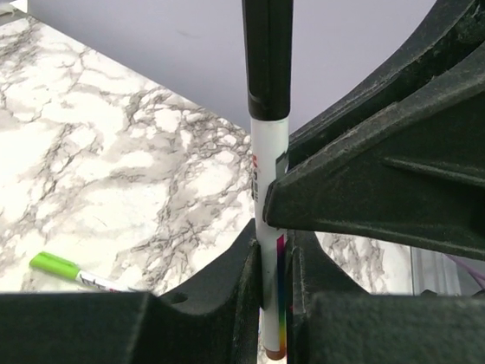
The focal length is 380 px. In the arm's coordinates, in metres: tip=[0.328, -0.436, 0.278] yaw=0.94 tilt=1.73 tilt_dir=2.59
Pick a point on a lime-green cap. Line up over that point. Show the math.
Lime-green cap: at (46, 262)
Going straight down, the gripper lands at: (277, 226)
Gap right in the picture ≈ -0.127 m
Gap up in the picture ≈ 0.109 m, after correcting for the viewing angle (in raw pixels, the point is below the landing spot)
Picture right, in the arm's axes = (cos(yaw), sin(yaw)) = (cos(0.94), sin(0.94)) = (0.590, 0.808)
Picture up, in the arm's axes = (-sin(yaw), cos(yaw)) = (-0.808, 0.590)
Move = gap right × picture right + gap up × picture up = -0.127 × (0.590, 0.808) + 0.109 × (-0.808, 0.590) = (-0.163, -0.038) m
Goal = tip + move = (0.328, -0.436) + (-0.163, -0.038) = (0.165, -0.474) m
Length of the move = √((-0.163)² + (-0.038)²) = 0.167 m
Already lined up (within 0.02 m)? 0.167 ≥ 0.02, so no
